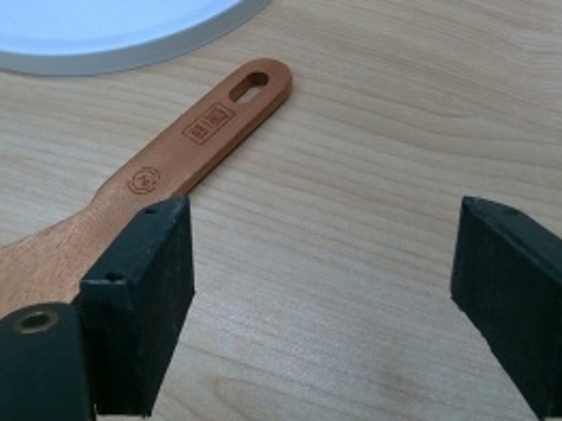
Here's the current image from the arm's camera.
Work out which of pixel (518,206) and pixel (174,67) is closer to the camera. pixel (518,206)
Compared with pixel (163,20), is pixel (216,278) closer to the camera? yes
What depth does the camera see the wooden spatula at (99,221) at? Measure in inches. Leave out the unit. 6.3
